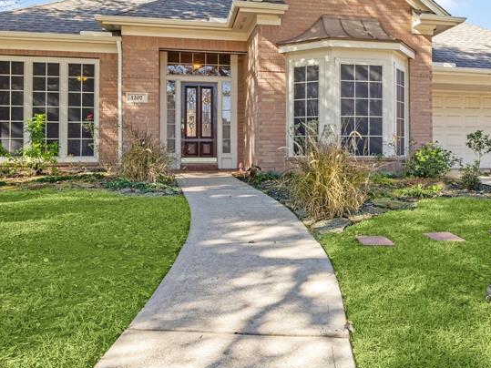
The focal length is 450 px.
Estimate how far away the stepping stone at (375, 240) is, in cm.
453.5
